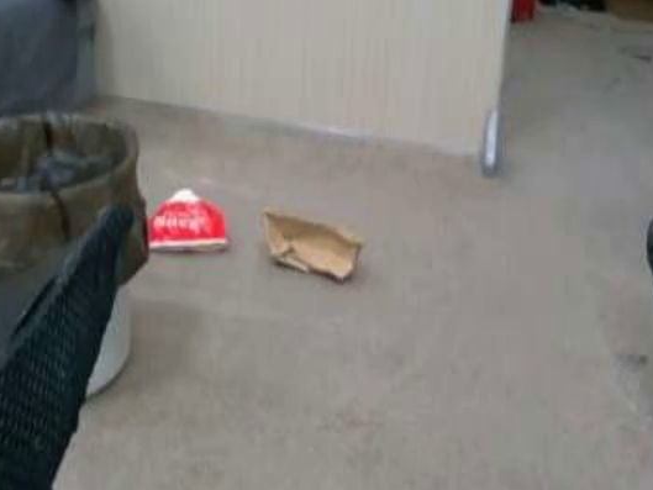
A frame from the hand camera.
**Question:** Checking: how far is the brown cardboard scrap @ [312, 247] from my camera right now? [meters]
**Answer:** 1.167

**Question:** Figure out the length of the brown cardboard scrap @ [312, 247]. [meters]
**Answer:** 0.185

